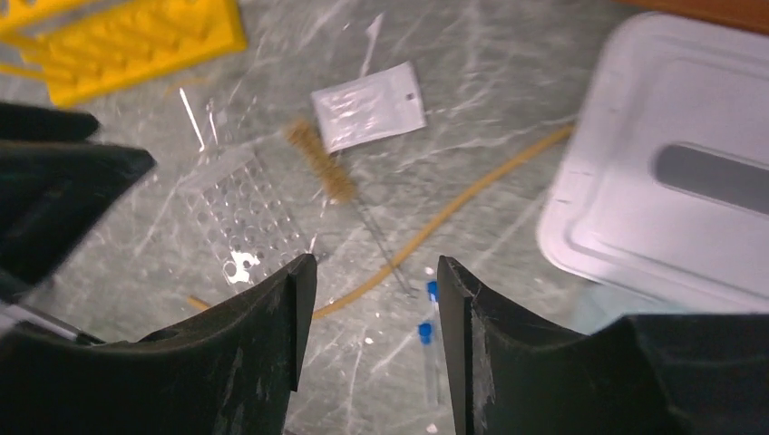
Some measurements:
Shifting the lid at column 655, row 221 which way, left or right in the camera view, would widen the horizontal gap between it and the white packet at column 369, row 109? right
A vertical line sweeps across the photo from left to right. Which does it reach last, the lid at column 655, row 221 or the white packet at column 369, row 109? the lid
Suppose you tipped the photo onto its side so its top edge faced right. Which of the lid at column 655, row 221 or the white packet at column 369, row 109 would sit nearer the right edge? the white packet
